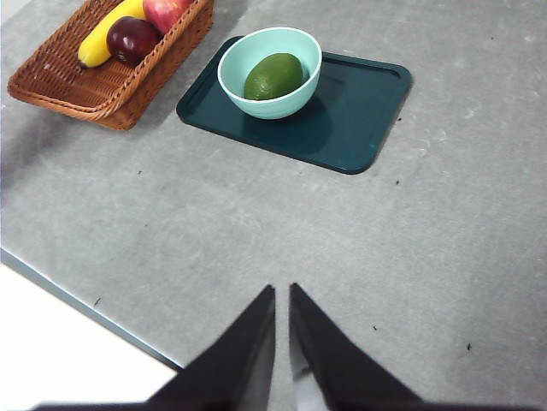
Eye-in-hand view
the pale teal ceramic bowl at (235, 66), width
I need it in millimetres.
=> approx. 114 millimetres
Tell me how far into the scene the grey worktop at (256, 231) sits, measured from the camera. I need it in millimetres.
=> approx. 401 millimetres
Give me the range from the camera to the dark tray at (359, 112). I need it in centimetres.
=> approx. 45.3 centimetres
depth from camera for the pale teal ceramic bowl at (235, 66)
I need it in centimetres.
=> approx. 45.9 centimetres
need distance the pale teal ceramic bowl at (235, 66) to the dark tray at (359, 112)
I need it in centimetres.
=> approx. 15.7 centimetres
